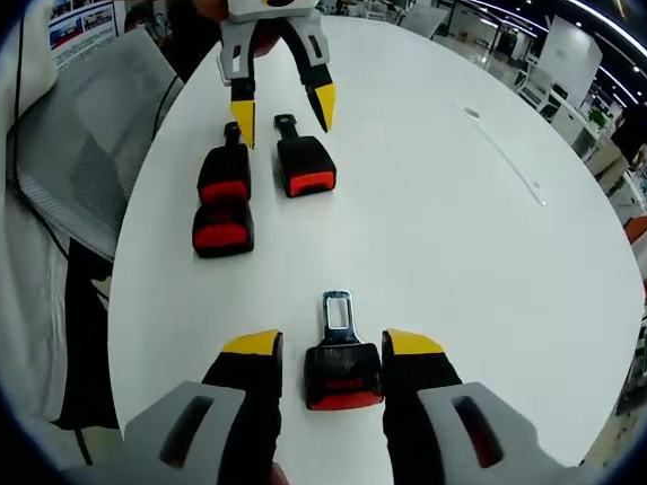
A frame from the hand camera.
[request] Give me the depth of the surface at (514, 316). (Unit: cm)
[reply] 18.6 centimetres
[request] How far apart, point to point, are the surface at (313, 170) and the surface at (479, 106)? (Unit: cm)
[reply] 52.5 centimetres
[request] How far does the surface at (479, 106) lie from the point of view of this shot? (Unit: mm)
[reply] 430 millimetres
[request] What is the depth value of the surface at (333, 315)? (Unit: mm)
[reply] 177 millimetres
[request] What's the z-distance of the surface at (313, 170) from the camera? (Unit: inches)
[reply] 8.4 inches
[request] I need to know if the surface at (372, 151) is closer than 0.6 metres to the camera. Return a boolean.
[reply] true
